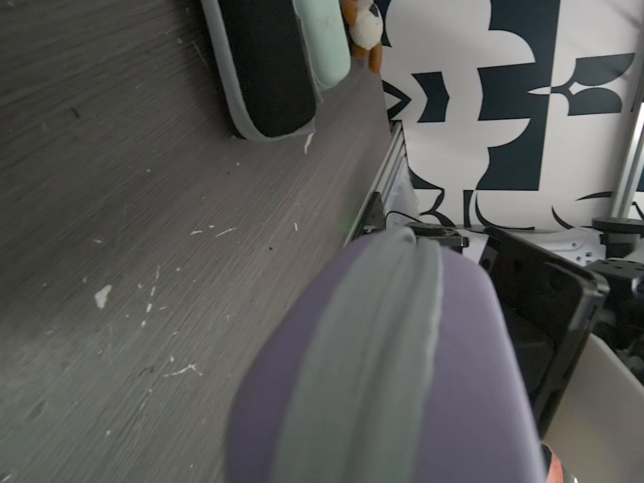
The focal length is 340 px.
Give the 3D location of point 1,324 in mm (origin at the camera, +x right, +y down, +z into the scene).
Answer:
(-129, 30, 169)

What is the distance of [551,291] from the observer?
0.425 feet

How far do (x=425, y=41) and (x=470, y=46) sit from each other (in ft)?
0.269

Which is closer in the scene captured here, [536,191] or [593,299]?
[593,299]

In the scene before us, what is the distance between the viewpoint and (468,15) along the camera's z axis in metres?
0.517

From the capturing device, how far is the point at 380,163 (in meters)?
0.608

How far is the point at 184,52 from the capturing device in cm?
22.9

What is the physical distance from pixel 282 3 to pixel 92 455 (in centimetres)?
28.3

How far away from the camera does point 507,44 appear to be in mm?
519

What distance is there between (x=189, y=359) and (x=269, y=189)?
0.141m

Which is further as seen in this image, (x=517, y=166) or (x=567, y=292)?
(x=517, y=166)

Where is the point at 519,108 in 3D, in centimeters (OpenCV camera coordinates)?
(37.5, -23.7, 57.5)

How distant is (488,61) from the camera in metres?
0.547

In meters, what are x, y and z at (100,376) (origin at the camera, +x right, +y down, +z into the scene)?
(-0.112, 0.064, 0.207)

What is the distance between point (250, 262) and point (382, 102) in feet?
1.392

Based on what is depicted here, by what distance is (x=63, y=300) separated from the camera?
188 mm

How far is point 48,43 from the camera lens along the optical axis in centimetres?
17.0

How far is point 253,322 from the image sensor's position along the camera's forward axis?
1.033ft

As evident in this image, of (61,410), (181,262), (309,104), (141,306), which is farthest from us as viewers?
(309,104)

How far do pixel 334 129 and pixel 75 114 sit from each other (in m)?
0.292

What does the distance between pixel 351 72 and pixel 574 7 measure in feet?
1.212

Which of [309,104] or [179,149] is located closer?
[179,149]

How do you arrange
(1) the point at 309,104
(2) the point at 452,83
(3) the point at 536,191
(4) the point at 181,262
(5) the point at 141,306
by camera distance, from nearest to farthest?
(5) the point at 141,306, (4) the point at 181,262, (1) the point at 309,104, (2) the point at 452,83, (3) the point at 536,191
